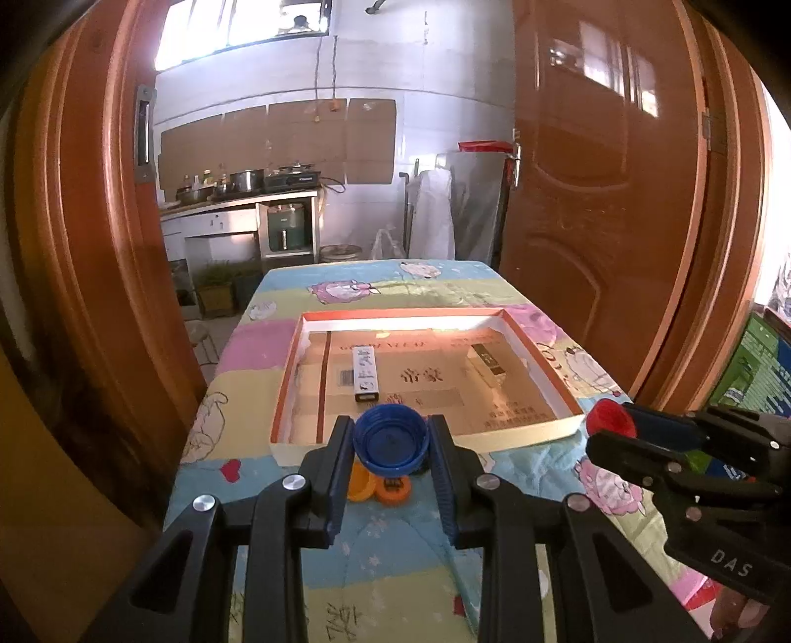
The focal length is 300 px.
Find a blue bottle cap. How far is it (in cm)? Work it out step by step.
Position in the image: (390, 442)
Endpoints: (391, 403), (391, 479)
Size in the image = 479 - 403 = 76 px
Actual size ~ 3.0 cm
Depth = focal length * actual size / size in the image = 300 * 3.0 / 76 = 11.8 cm
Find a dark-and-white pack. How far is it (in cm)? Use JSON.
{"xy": [487, 363], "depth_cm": 33.9}
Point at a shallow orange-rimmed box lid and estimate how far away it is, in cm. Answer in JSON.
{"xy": [544, 436], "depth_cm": 25.9}
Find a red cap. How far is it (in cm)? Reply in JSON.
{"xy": [610, 418], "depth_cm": 12.5}
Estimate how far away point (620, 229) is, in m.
0.530
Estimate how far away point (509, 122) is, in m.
1.771
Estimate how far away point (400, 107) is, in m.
1.641
